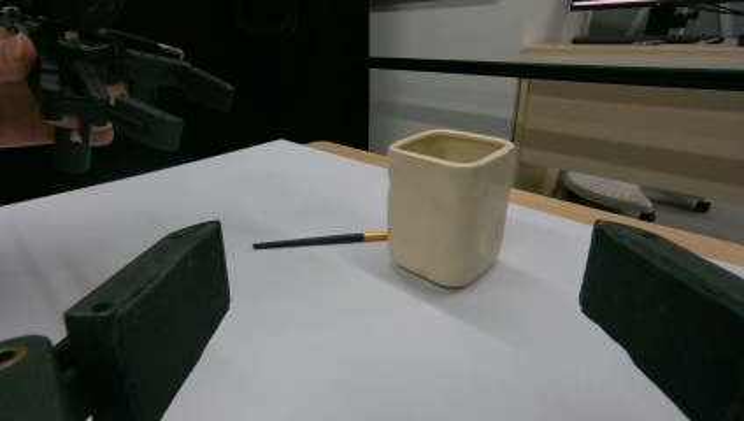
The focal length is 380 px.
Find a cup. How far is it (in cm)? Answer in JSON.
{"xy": [450, 167], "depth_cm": 25.8}
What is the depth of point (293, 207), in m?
0.46
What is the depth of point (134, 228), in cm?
41.3
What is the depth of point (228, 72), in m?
1.46
